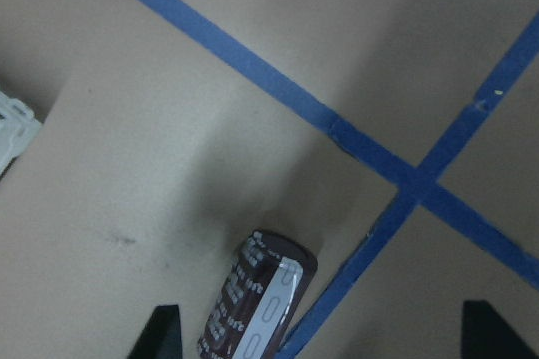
The left/right displacement of the capacitor at pixel x=273, y=270 relative to the tool tip is 1.6 cm left.
Looking through the camera, the capacitor at pixel x=273, y=270 is about 17.8 cm away.
The up/down offset of the capacitor at pixel x=273, y=270 from the tool axis, in the end effector's frame, is 0.9 cm up.
